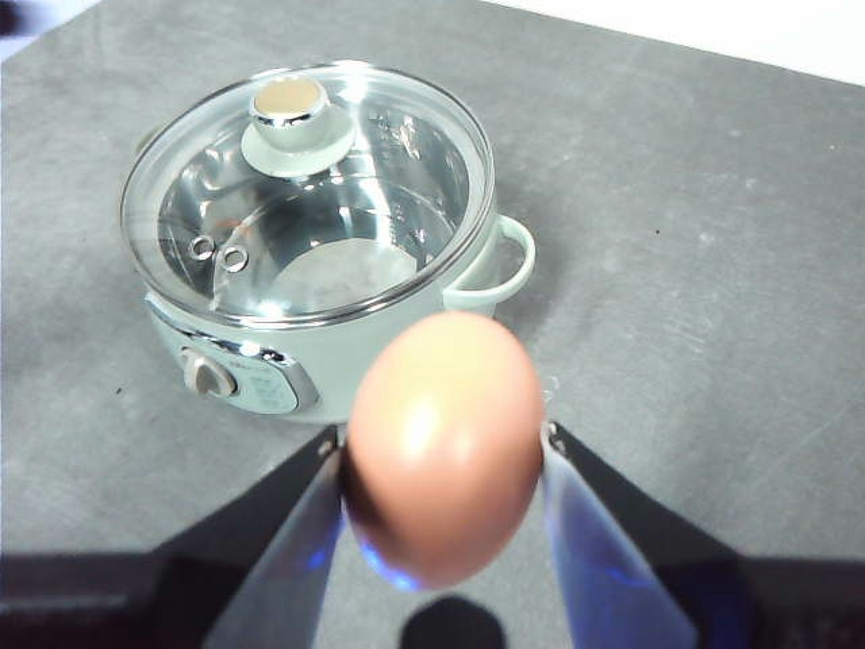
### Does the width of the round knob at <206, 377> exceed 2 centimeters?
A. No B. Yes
B

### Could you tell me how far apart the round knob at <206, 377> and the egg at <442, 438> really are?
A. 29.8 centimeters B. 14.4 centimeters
A

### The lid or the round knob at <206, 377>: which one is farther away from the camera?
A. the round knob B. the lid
B

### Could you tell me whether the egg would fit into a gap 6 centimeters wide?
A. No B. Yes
B

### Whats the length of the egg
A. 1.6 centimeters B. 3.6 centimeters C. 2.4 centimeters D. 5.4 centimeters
D

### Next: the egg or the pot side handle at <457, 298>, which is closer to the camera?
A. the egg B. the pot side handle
A

